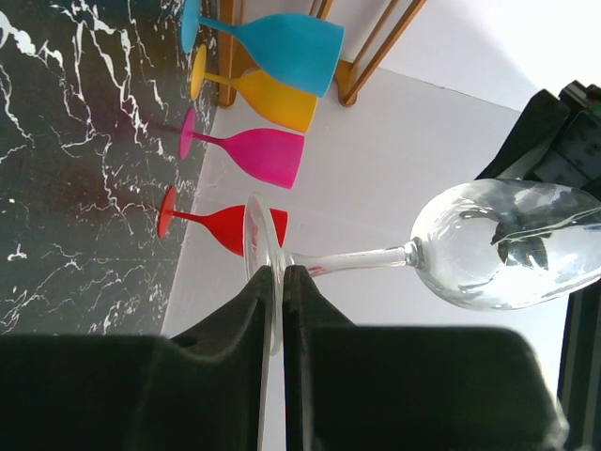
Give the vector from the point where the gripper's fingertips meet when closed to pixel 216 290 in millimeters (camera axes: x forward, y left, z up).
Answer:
(625, 170, -113)

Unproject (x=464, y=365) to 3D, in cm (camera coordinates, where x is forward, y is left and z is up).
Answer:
(3.1, -1.4, -1.2)

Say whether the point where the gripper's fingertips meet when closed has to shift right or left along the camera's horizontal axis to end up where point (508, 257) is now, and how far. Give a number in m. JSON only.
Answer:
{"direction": "right", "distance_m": 0.106}

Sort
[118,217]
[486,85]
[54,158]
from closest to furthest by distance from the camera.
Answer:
[54,158], [118,217], [486,85]

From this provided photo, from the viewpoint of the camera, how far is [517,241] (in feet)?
0.566

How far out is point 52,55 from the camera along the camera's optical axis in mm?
178

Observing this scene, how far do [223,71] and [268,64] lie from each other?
0.974 ft

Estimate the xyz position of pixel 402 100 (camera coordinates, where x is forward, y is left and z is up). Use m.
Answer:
(0.888, -0.244, 0.311)

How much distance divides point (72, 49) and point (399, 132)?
0.784 m

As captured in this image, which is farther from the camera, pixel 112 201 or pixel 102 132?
pixel 112 201

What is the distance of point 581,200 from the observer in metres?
0.184

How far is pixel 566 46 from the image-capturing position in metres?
0.709

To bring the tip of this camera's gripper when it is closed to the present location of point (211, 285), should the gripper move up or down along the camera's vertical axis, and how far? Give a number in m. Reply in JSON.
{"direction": "down", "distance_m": 0.101}

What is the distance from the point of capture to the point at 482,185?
0.629ft

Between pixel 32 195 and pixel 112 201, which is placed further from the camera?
pixel 112 201

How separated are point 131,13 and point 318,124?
62.0cm

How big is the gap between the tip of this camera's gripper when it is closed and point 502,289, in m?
0.111

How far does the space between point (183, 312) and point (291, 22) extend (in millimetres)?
583

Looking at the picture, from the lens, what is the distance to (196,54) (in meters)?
0.470

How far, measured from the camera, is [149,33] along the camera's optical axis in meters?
0.297

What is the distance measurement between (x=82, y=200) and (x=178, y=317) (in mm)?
554

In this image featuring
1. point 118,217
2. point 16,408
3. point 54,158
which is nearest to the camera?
point 16,408

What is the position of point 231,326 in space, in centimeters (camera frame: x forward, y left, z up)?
(8.3, 1.6, -2.2)

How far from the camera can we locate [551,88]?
0.834m

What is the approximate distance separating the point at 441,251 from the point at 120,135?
249 mm

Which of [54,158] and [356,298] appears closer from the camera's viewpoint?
[54,158]

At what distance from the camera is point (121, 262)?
0.364 meters
